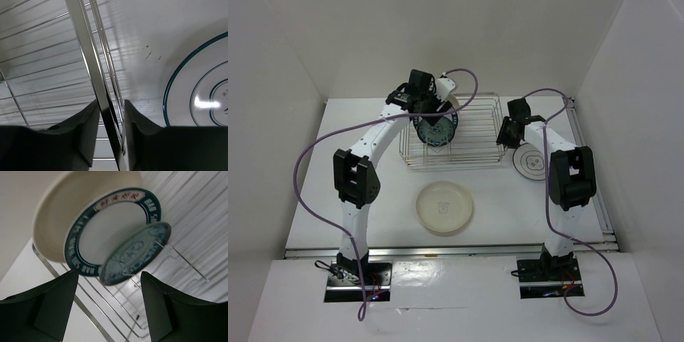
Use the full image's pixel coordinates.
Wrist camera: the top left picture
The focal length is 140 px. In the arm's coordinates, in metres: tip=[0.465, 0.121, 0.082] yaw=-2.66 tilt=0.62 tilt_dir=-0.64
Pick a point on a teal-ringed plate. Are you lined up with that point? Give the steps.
Teal-ringed plate: at (199, 96)
Going straight down, the gripper lands at: (125, 84)
Error right in the image ≈ 0.098 m
Error up in the image ≈ -0.005 m
Image right, in the arm's axes = (cos(yaw), sin(yaw)) = (cos(-2.66), sin(-2.66)) = (-0.886, -0.463)
Image up, in the arm's axes = (-sin(yaw), cos(yaw)) = (0.463, -0.886)
Move = error right × image right + error up × image up = 0.098 × (-0.886, -0.463) + (-0.005) × (0.463, -0.886) = (-0.089, -0.041) m
Goal = tip + move = (0.465, 0.121) + (-0.089, -0.041) = (0.376, 0.080) m
Length of the move = √((-0.089)² + (-0.041)²) = 0.098 m
Lined up (within 0.02 m)? 0.098 ≥ 0.02, so no
